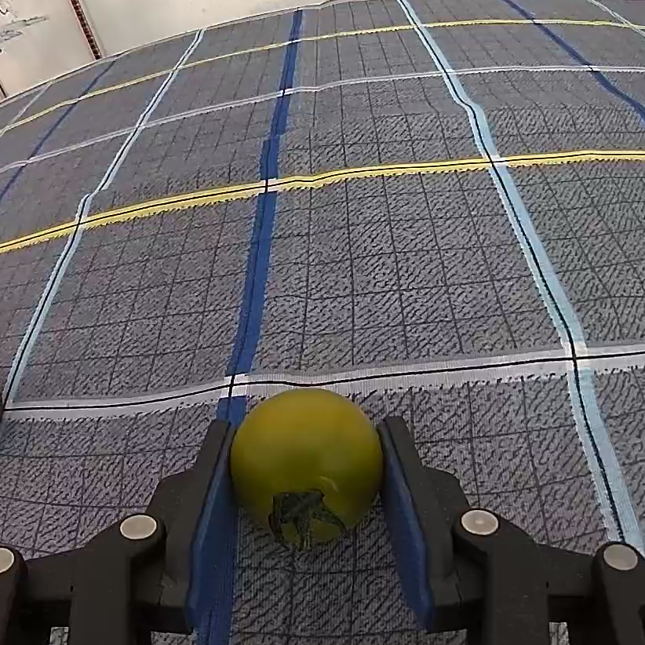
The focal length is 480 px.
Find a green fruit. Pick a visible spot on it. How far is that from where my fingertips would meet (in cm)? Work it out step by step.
Where the fingertips would meet: pixel (311, 444), depth ≈ 12.9 cm
Green fruit: pixel (305, 465), depth ≈ 9.7 cm
Ahead = object depth − fingertip depth = 9.7 − 12.9 = -3.2 cm
Right of the fingertips ≈ -0.1 cm
Down from the fingertips ≈ -0.4 cm
Straight-line distance = √(ahead² + right² + down²) = √((-3.2)² + (-0.1)² + (-0.4)²) = 3.2 cm
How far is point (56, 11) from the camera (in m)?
0.729
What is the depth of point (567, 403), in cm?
12.1
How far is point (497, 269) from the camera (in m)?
0.158
